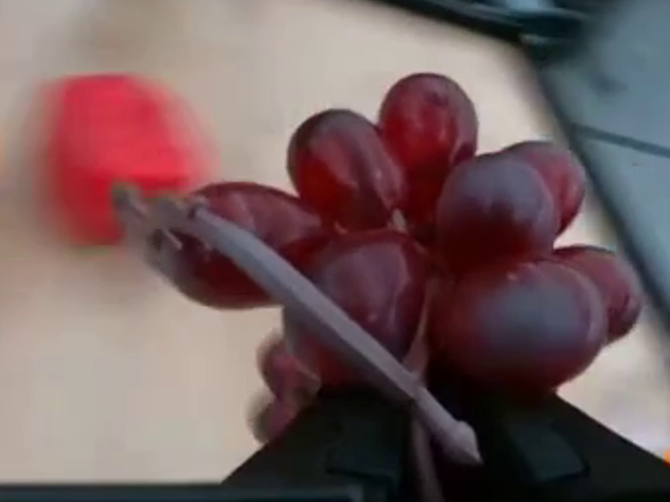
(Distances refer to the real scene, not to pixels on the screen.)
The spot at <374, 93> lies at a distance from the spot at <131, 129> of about 252 mm.
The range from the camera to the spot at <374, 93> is 506 mm.
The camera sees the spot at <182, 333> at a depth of 319 mm.
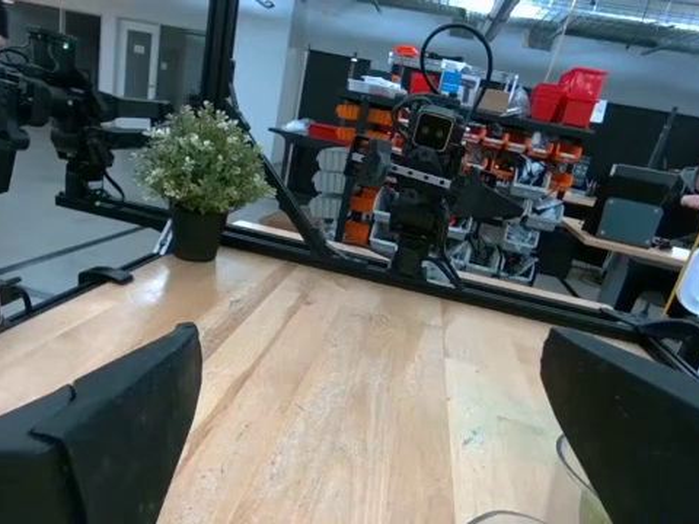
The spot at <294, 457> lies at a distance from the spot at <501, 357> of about 336 mm.
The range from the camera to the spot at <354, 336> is 564 mm.
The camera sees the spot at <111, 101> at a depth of 804 mm.
